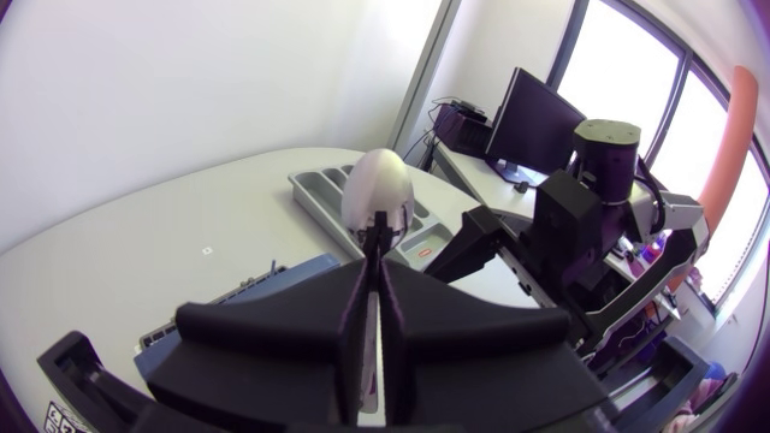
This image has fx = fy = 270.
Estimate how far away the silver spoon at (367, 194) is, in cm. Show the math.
Real span ~ 3.1 cm
Endpoints: (343, 192), (412, 200)
Span in the image = sqrt((412 - 343)**2 + (200 - 192)**2) = 69 px
Distance from the camera = focal length * real span / span in the image = 270 * 3.1 / 69 = 12.1 cm
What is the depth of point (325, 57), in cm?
78.0
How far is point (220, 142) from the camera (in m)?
0.646
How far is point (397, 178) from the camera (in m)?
0.116
